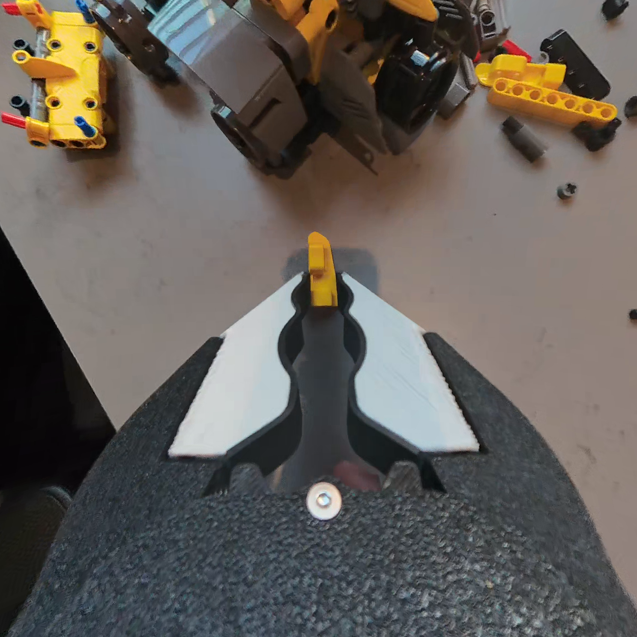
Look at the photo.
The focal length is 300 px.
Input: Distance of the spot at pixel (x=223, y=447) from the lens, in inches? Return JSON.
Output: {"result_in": 2.6}
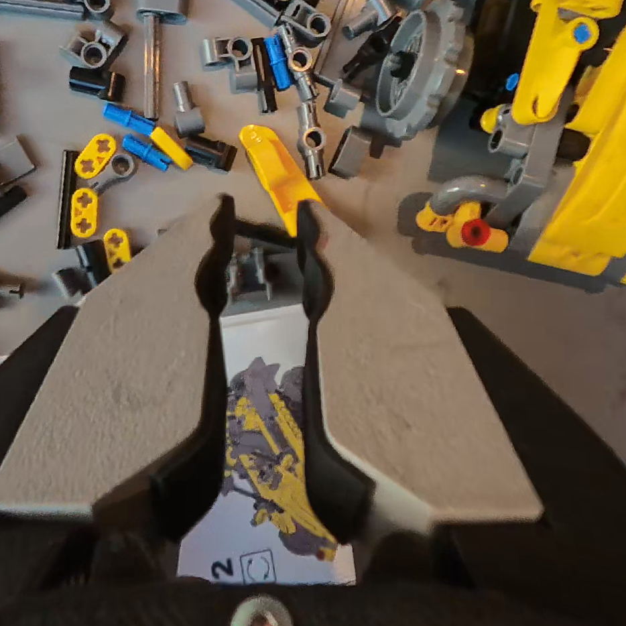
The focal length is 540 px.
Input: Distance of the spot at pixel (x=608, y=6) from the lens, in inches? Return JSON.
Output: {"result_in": 4.7}
